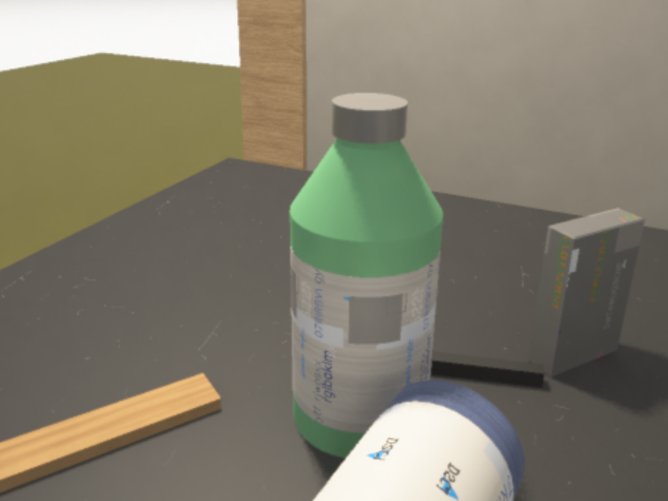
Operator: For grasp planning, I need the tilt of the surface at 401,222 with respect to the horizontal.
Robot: 57 deg.
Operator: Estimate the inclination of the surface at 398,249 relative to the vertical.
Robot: 0 deg.
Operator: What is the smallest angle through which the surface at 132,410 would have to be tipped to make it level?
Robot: 0 deg.
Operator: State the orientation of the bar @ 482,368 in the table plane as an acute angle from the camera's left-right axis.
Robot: 11 deg.
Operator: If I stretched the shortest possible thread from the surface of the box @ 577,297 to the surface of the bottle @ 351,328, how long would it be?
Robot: 7 centimetres.
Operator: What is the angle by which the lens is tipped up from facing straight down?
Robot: 64 deg.
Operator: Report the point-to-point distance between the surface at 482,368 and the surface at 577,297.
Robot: 6 centimetres.
